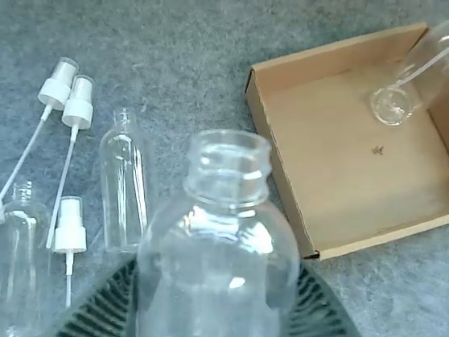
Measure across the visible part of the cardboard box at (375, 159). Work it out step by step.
Actual size ≈ 15.5 cm
Endpoints: (343, 40), (397, 238)
Size in the image = √((397 − 343)² + (238 − 40)²) = 205 px
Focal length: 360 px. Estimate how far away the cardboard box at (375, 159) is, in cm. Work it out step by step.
Distance from the camera = focal length × actual size / size in the image = 360 × 15.5 / 205 = 27.2 cm
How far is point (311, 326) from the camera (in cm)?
11.3
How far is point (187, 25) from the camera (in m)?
0.336
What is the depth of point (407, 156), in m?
0.302
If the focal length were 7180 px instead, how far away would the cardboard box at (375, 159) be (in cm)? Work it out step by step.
Distance from the camera = focal length × actual size / size in the image = 7180 × 15.5 / 205 = 542.9 cm
